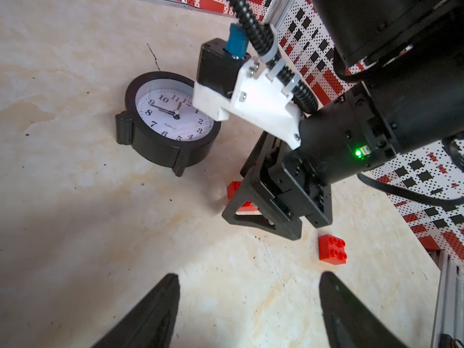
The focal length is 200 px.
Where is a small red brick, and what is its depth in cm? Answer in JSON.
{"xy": [331, 249], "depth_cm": 27.0}
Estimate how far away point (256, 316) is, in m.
0.207
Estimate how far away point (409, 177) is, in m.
0.478
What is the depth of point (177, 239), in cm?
20.2
